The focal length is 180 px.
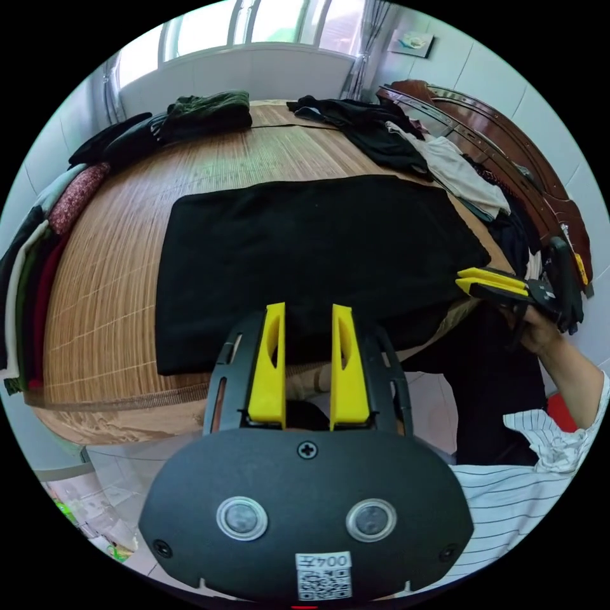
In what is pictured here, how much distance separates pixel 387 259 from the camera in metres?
0.23

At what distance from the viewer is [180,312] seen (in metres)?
0.15

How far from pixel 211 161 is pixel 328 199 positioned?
32.6cm

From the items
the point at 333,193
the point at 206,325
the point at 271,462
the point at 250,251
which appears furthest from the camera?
the point at 333,193

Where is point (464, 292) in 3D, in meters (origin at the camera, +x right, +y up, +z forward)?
(0.271, 0.032, 0.237)

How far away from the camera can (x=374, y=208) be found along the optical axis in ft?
0.89

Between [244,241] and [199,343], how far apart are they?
0.436 feet

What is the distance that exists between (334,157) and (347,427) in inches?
22.04

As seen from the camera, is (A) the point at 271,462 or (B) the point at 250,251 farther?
(B) the point at 250,251

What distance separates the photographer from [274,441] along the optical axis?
0.157 feet

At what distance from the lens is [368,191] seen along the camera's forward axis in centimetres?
28.4

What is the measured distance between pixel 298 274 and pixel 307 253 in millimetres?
35

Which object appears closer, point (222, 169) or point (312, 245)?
point (312, 245)

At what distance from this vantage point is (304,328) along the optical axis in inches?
6.80

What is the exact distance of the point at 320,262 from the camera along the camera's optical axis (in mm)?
210

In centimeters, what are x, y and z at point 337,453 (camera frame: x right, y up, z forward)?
(0.9, -4.4, 4.5)

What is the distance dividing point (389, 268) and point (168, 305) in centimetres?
27.2

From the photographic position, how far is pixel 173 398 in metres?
0.15

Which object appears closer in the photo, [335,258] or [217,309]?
[217,309]

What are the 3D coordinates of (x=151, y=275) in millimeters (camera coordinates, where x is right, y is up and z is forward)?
(-217, 50, 190)

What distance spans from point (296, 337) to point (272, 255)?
0.10 m

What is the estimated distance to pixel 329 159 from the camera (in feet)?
1.20

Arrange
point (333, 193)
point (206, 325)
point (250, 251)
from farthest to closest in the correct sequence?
point (333, 193) → point (250, 251) → point (206, 325)
